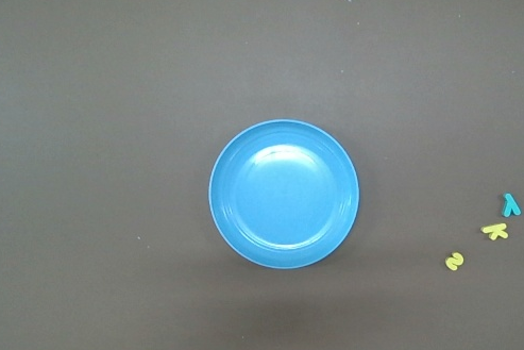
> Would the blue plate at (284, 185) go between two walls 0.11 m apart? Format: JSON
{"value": false}
